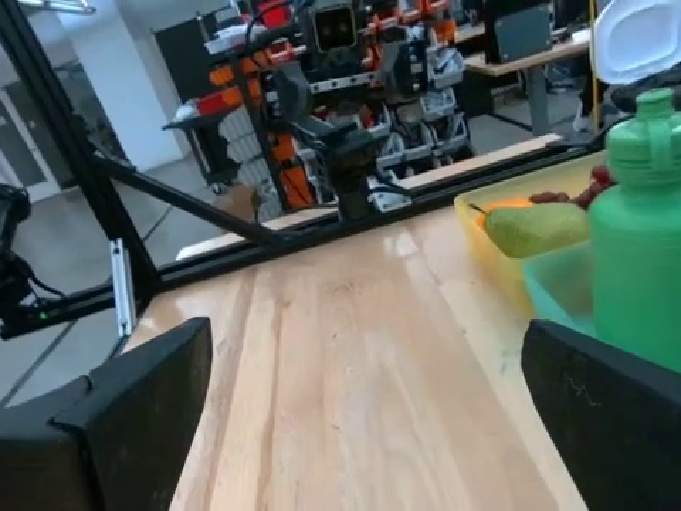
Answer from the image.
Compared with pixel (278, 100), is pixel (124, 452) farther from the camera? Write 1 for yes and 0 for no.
0

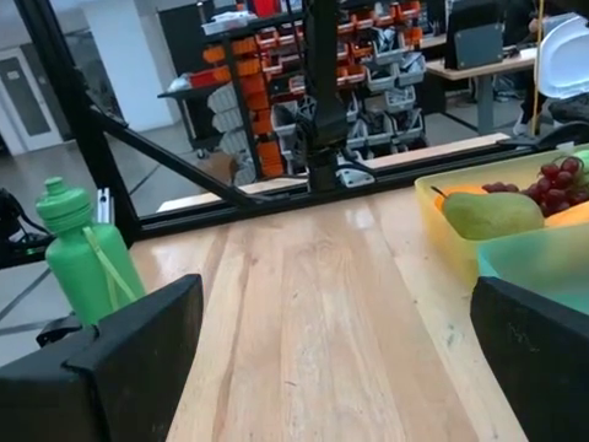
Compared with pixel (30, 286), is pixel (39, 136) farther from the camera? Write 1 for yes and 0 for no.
1

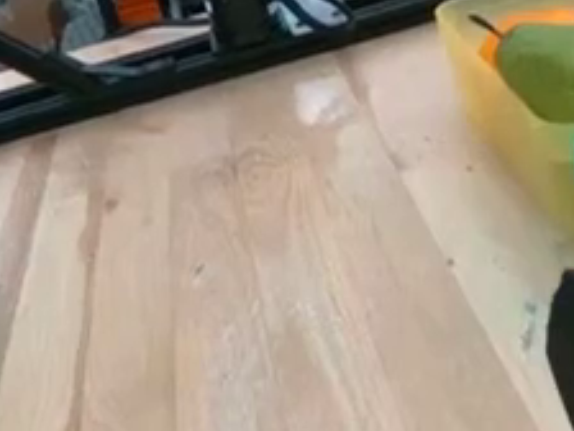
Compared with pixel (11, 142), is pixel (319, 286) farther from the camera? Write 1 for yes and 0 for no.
0

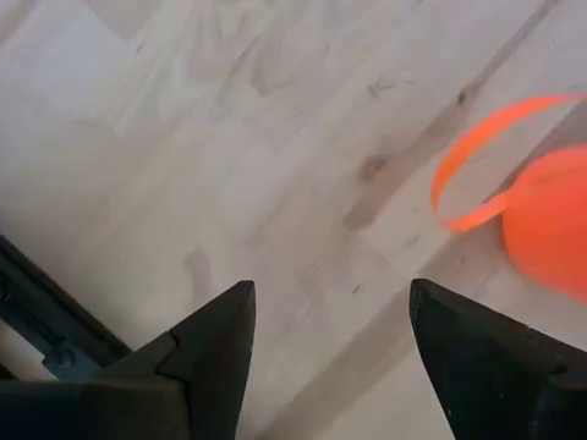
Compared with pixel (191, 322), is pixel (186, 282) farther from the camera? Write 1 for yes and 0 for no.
1

